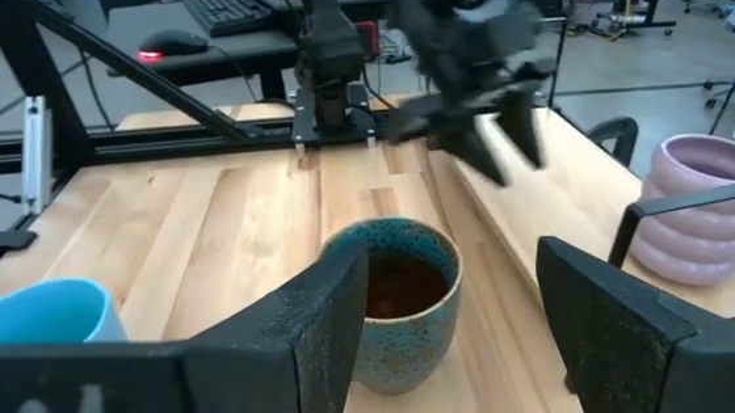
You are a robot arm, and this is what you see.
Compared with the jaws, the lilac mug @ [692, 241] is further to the right in the image.
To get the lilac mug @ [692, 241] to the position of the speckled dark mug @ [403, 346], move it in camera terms 223 millimeters left, 54 millimeters down and 69 millimeters back.
